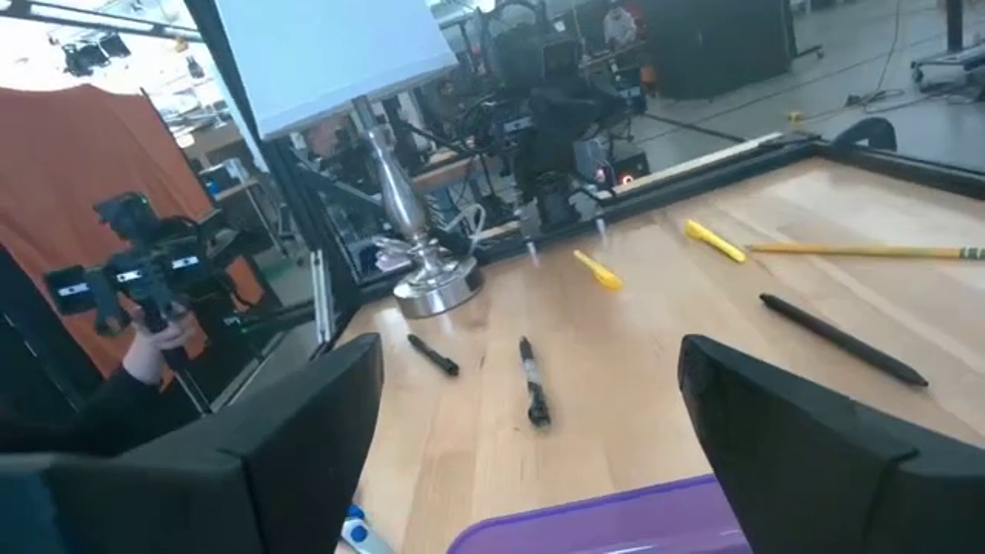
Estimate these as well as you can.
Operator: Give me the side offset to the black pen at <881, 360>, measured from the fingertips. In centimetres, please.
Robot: right: 22.6 centimetres
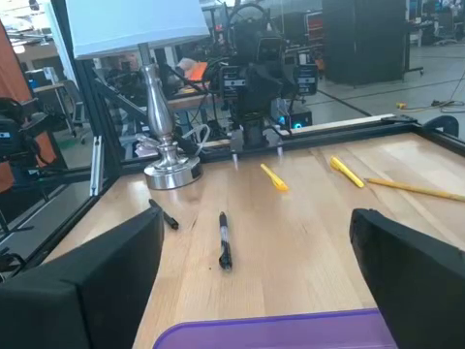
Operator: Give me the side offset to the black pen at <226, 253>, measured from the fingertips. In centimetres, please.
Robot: left: 1.7 centimetres
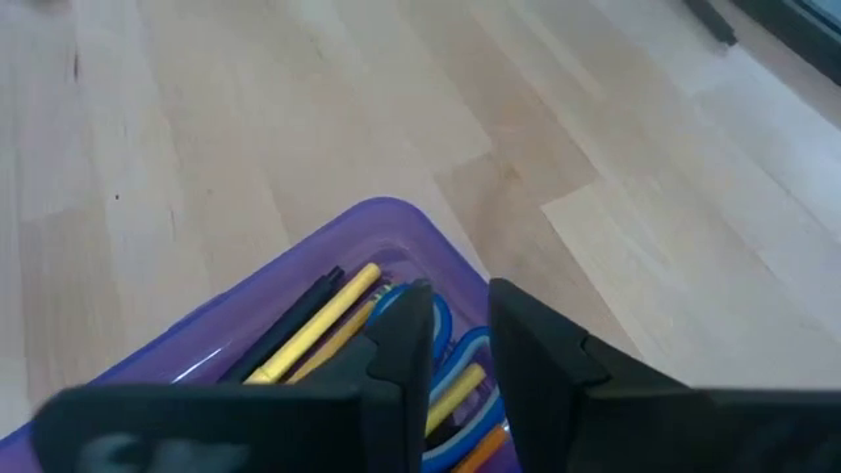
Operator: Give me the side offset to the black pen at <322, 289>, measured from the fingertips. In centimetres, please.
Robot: left: 6.2 centimetres
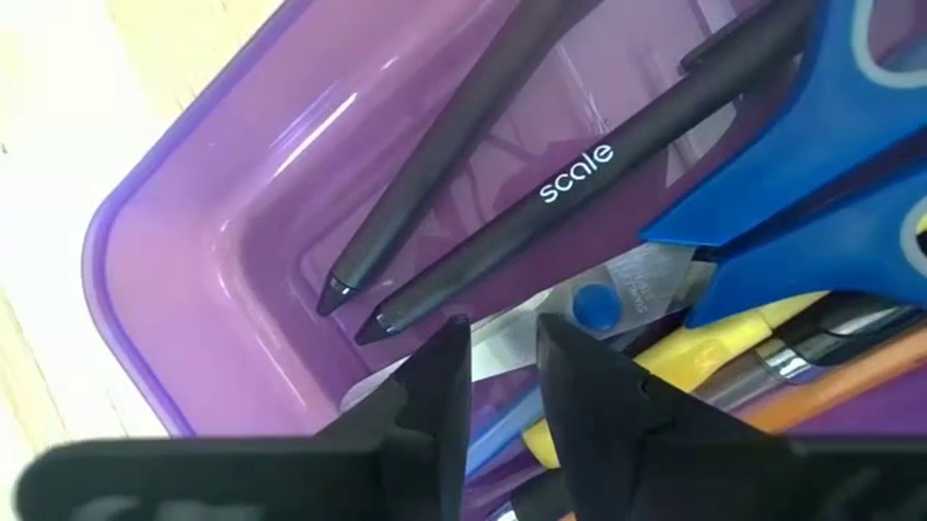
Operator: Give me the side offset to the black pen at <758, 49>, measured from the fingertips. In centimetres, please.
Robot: right: 4.7 centimetres
